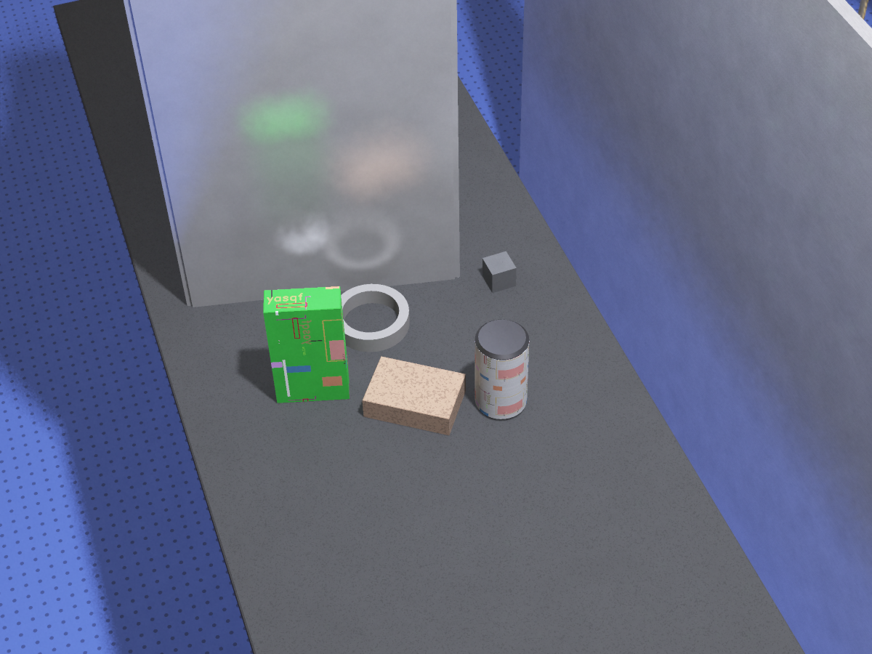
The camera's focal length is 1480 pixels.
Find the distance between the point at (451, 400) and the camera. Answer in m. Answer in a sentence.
That's 1.8m.
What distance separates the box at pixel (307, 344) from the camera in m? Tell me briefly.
About 1.8m from the camera.
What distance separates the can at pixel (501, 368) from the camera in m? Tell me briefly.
1.8m, roughly.
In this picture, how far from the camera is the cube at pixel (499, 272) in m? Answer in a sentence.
The camera is 2.0m from the cube at pixel (499, 272).
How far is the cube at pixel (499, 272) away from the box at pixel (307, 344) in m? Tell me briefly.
Close to 0.3m.
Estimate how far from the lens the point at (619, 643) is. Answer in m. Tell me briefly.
Somewhere near 1.6m.
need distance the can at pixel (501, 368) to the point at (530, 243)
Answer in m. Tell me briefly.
Roughly 0.3m.
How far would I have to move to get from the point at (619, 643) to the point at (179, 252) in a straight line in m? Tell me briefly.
About 0.8m apart.
